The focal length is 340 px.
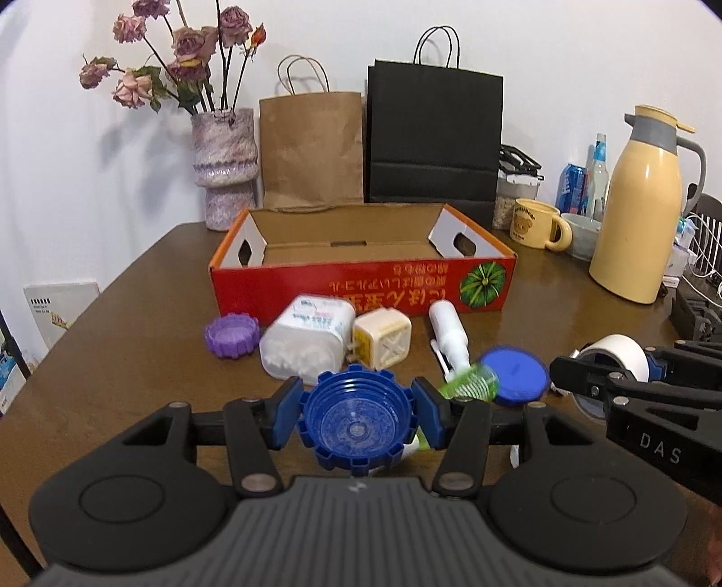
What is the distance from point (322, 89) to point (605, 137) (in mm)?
706

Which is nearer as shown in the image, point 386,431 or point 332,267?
point 386,431

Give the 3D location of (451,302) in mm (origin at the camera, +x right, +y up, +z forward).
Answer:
(105, -1, 369)

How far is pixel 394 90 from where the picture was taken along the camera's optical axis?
523mm

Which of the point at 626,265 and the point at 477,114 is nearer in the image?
the point at 626,265

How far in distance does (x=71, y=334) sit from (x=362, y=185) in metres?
0.57

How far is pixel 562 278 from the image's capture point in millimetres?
476

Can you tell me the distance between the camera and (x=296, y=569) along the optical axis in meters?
0.04

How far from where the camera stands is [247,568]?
0.04 metres

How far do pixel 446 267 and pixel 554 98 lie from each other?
65.8 cm

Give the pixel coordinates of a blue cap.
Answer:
[357,429]

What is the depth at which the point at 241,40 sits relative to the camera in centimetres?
40.1

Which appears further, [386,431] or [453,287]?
[453,287]

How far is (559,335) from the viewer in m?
0.34

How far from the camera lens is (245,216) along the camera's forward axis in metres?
0.47

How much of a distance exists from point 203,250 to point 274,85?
380mm

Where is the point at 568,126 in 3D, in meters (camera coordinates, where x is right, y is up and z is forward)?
(0.529, 0.441, 0.643)

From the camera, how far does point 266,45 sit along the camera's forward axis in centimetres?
53.8
